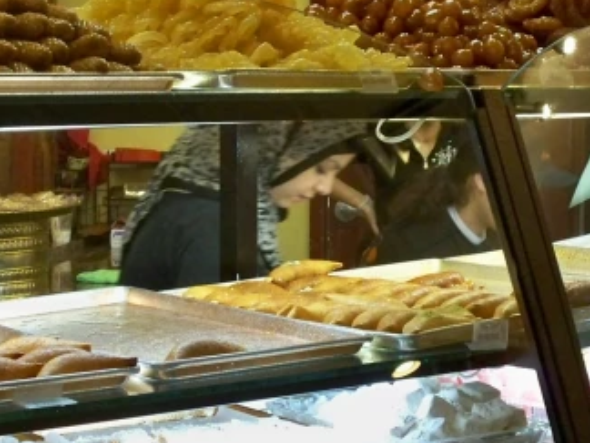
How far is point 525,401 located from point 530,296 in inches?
9.4

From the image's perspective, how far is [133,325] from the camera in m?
2.47

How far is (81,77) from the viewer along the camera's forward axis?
2.12m

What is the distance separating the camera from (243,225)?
9.51 feet

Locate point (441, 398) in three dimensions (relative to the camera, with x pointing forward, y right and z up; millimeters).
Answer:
(2576, 240, -290)

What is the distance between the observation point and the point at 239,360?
2210 millimetres

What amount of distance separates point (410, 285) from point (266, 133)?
0.40 m

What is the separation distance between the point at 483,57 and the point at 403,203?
15.3 inches

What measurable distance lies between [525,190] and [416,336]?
11.9 inches

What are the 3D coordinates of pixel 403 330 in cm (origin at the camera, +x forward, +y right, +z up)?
(241, 17, -17)

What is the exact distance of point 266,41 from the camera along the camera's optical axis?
264 cm

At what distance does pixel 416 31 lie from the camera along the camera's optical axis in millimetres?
3203

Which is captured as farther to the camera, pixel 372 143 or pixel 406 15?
pixel 406 15

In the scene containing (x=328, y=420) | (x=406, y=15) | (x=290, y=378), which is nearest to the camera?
(x=290, y=378)

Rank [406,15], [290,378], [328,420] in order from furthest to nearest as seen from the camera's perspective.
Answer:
[406,15] > [328,420] > [290,378]

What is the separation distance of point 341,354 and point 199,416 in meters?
0.43

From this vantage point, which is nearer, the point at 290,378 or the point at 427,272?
the point at 290,378

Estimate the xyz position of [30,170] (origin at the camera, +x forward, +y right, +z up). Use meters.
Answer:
(2.46, -0.42, 0.08)

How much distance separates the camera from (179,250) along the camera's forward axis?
9.25 ft

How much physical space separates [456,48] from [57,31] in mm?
1008

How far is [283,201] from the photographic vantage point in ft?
9.53

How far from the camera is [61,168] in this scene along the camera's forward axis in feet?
8.20

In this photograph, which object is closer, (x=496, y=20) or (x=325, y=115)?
(x=325, y=115)
